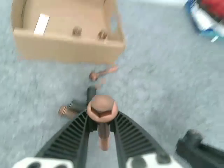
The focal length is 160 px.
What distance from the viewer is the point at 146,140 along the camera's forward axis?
0.088 meters

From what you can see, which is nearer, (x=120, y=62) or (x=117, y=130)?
(x=117, y=130)

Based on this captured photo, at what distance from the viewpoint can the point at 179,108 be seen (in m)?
0.358

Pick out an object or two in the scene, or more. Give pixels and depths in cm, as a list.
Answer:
- copper bolt (102, 106): 11.1 cm

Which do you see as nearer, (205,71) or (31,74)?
(31,74)

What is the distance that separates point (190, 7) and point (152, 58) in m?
0.292

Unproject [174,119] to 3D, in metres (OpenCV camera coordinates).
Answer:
(0.141, 0.080, 0.342)

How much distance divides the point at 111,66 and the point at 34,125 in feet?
0.535

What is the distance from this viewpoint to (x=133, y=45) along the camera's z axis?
34.1 centimetres

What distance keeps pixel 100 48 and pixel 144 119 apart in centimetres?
15.9

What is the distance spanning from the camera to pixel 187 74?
0.403 metres

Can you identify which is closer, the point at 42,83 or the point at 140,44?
the point at 42,83

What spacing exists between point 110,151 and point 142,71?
0.168m

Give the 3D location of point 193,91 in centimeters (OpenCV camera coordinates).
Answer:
(21.2, 2.3, 39.7)

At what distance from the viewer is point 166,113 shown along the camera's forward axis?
33.7 cm

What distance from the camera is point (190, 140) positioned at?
175 mm

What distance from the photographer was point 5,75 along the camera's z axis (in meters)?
0.224

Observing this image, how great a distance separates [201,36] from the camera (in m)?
0.477
